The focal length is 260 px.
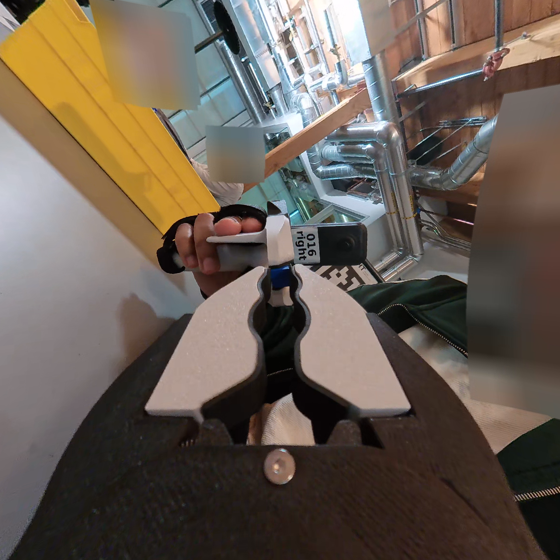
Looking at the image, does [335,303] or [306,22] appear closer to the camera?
[335,303]

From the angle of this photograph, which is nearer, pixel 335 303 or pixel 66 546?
pixel 66 546

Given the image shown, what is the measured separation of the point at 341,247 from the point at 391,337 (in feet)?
0.65

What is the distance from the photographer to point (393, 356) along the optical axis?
76 mm

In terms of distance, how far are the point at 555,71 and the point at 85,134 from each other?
3.13 metres

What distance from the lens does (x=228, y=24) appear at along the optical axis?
2618 mm

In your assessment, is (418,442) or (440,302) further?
(440,302)

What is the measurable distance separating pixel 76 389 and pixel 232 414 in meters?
0.10

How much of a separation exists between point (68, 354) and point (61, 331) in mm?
14

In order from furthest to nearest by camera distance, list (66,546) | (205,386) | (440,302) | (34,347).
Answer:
(440,302)
(34,347)
(205,386)
(66,546)

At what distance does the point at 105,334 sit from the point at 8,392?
2.61 inches

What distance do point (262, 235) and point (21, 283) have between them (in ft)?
0.41

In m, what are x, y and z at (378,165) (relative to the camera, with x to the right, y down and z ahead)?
(1.060, -1.204, 2.800)

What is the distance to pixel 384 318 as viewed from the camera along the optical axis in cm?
38.5

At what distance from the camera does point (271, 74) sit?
4.67 metres

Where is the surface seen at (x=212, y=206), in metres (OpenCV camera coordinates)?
(-0.106, -0.116, 0.423)

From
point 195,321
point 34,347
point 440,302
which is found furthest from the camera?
point 440,302

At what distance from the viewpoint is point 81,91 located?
0.32 meters

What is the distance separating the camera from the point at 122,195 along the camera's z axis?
369 millimetres

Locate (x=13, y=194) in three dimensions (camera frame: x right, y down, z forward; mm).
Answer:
(-166, -53, 168)

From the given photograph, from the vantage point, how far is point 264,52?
4.50 meters

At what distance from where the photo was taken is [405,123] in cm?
318.7

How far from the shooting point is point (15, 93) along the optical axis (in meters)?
0.27
